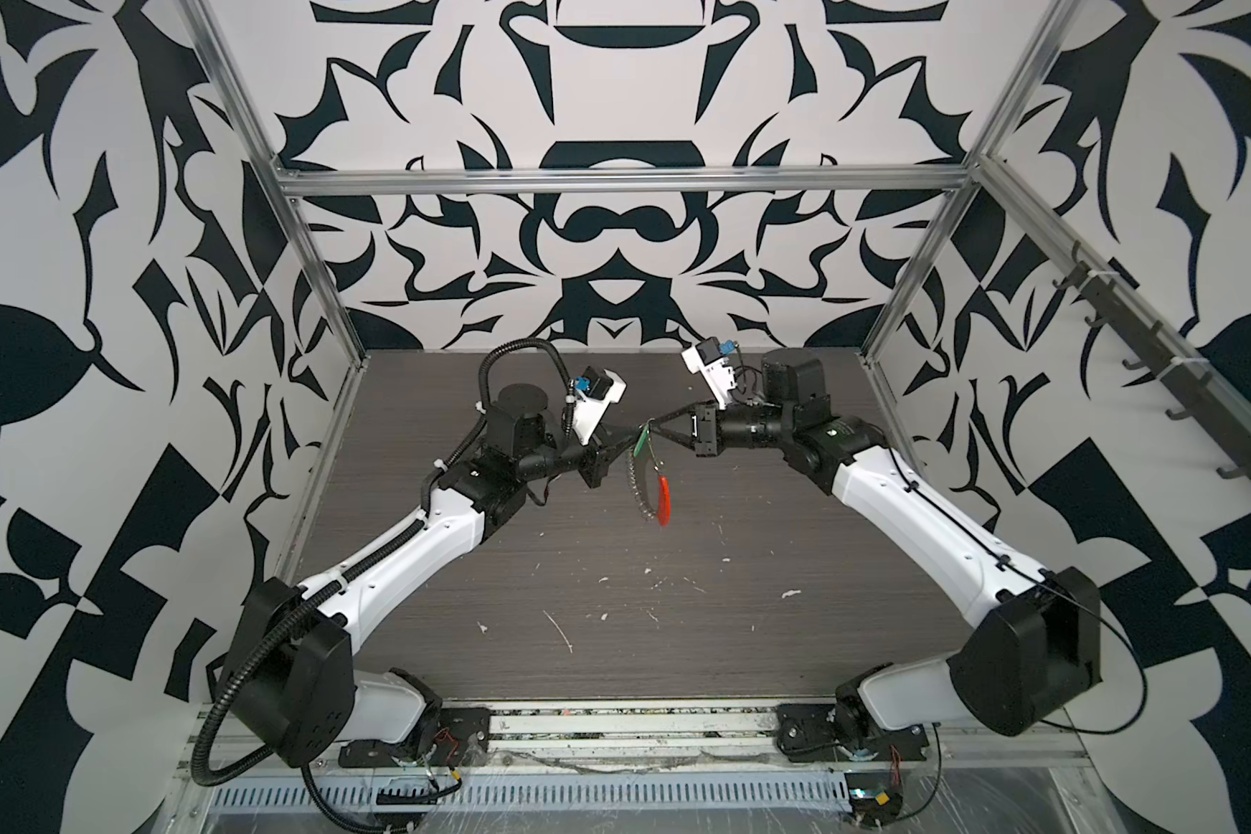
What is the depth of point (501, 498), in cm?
59.3
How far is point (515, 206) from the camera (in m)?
1.015
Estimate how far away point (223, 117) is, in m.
0.849
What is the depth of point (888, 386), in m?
1.243
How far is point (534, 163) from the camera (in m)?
0.949
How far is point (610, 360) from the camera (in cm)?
126.4
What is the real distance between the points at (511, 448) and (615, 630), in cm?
41.6
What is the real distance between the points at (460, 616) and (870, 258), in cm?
102.8
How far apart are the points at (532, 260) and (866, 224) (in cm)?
65.8
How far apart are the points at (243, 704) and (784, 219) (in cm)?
107.6
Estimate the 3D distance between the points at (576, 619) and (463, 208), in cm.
75.3
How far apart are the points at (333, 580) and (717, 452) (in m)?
0.440
